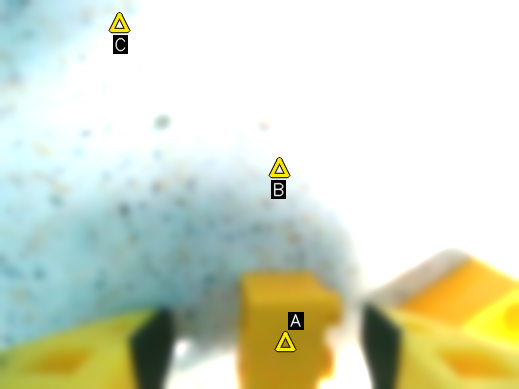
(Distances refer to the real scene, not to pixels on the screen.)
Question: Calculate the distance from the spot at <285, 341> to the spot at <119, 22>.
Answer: 3.2 in

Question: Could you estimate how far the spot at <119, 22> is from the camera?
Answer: 3.0 in

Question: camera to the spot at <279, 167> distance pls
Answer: 3.5 in

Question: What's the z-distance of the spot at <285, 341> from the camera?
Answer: 3.2 in

